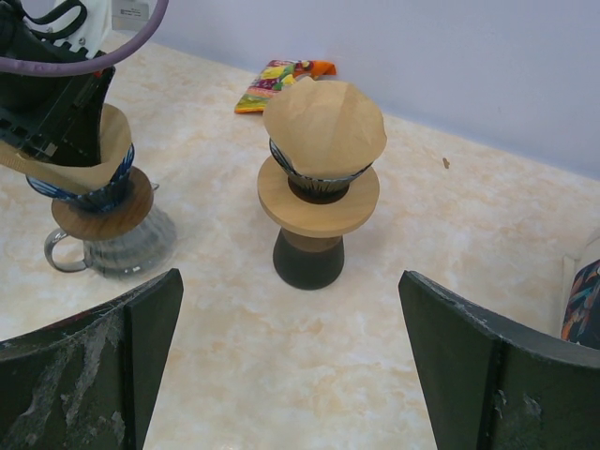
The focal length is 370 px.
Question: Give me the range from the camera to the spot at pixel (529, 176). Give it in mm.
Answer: 588

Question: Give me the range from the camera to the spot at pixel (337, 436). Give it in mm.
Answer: 357

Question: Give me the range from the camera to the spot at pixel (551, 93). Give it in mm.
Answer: 547

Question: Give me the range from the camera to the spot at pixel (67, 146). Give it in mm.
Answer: 305

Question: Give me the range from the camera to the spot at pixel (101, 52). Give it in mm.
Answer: 281

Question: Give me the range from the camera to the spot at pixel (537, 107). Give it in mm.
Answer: 570

